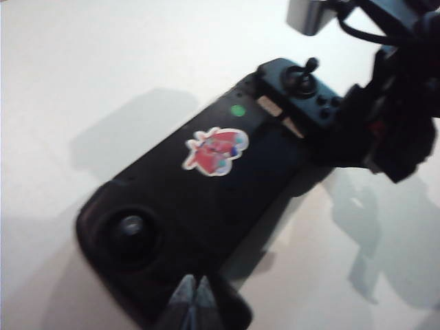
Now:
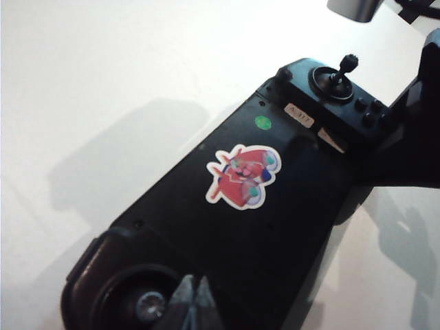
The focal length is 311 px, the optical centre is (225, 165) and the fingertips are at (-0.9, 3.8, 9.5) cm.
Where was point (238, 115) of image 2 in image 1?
[217, 104]
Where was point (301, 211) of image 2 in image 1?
[258, 180]
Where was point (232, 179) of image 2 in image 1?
[206, 152]
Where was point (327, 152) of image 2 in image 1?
[288, 136]
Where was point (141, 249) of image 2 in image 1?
[132, 195]
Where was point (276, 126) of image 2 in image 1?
[248, 114]
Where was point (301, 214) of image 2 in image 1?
[258, 182]
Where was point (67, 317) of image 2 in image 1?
[79, 231]
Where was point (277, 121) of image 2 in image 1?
[250, 110]
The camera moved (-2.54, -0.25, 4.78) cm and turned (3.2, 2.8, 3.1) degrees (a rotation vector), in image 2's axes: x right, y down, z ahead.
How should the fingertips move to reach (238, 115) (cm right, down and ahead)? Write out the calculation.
Match in image 1: (217, 104)
Lens distortion: small
Corrected for the turn = (217, 104) rotated by (-3.2, -2.8, -3.1) degrees = (199, 123)
Disparity in x = 199 − 238 = -39 px
Pixels from centre = 199 − 225 = -26 px
Depth = (focal length × move right − pixels from centre × move ahead) ÷ disparity = (311 × (-2.54) − (-26) × 4.78) ÷ (-39) = (-789.94 − (-124.28)) ÷ (-39) = -665.66 ÷ (-39) = 17.1 cm
Right of the camera = (x − centre x) × depth ÷ focal length = (238 − 225) × 17.1 ÷ 311 = 0.7 cm
Down from the camera = (y − centre y) × depth ÷ focal length = (115 − 165) × 17.1 ÷ 311 = -2.7 cm
From the fingertips = (right, down, depth) − fingertips = (0.7, -2.7, 17.1) − (-0.9, 3.8, 9.5) = (1.6, -6.5, 7.6) cm
Would closing now pinch that exact spot? no
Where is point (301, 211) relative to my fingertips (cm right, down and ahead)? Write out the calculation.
Match in image 1: (258, 180)
Lens distortion: small
Corrected for the turn = (258, 180) rotated by (-3.2, -2.8, -3.1) degrees = (244, 196)
Disparity in x = 244 − 301 = -57 px
Pixels from centre = 244 − 225 = 19 px
Depth = (focal length × move right − pixels from centre × move ahead) ÷ disparity = (311 × (-2.54) − 19 × 4.78) ÷ (-57) = (-789.94 − 90.82) ÷ (-57) = -880.76 ÷ (-57) = 15.5 cm
Right of the camera = (x − centre x) × depth ÷ focal length = (301 − 225) × 15.5 ÷ 311 = 3.8 cm
Down from the camera = (y − centre y) × depth ÷ focal length = (211 − 165) × 15.5 ÷ 311 = 2.3 cm
From the fingertips = (right, down, depth) − fingertips = (3.8, 2.3, 15.5) − (-0.9, 3.8, 9.5) = (4.7, -1.5, 6.0) cm
Would closing now pinch that exact spot? no
